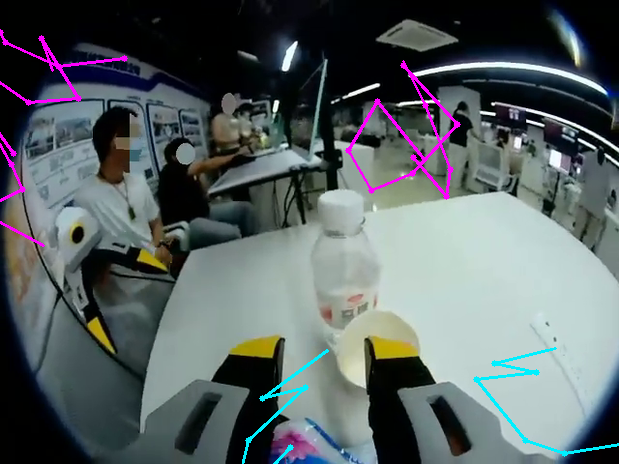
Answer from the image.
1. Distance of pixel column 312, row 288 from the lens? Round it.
around 32 centimeters
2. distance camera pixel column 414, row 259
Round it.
around 35 centimeters
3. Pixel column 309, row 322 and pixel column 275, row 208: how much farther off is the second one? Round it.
around 143 centimeters
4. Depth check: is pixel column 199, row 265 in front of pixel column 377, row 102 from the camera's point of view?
yes
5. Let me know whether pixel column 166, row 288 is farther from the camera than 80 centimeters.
no
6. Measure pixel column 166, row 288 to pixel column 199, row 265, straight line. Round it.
around 10 centimeters
